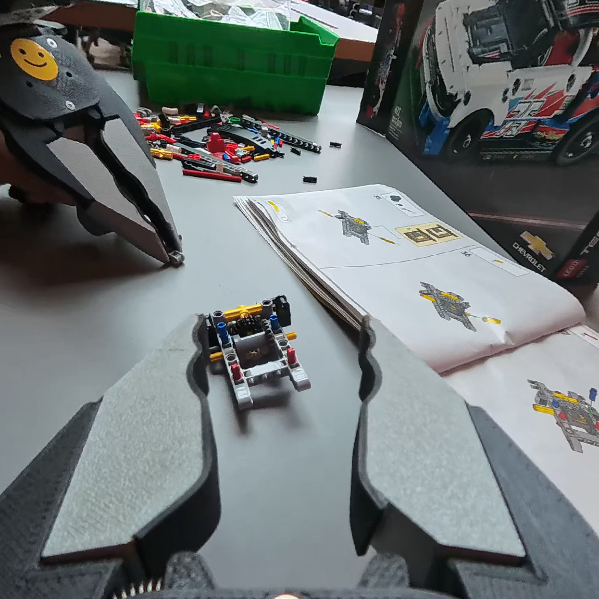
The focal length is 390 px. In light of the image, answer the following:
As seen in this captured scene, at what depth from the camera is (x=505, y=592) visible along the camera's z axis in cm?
5.2

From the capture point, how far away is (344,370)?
24.5 centimetres

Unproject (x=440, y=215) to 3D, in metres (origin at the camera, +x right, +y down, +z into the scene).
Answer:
(0.155, -0.087, 0.456)

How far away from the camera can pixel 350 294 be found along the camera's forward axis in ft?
0.945

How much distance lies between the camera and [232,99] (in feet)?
2.096

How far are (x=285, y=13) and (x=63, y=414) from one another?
2.612 ft

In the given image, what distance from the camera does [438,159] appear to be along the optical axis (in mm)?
523

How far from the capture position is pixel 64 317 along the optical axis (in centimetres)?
24.5

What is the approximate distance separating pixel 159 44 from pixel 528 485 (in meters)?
0.661

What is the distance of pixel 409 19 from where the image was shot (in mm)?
578

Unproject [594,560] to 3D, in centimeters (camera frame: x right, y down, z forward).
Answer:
(4.6, 4.2, 5.7)

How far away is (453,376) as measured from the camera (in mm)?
251

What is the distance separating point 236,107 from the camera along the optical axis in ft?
2.132

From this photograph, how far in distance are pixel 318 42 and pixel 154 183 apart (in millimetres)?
438

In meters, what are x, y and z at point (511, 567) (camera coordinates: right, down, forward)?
(0.033, 0.042, 0.056)
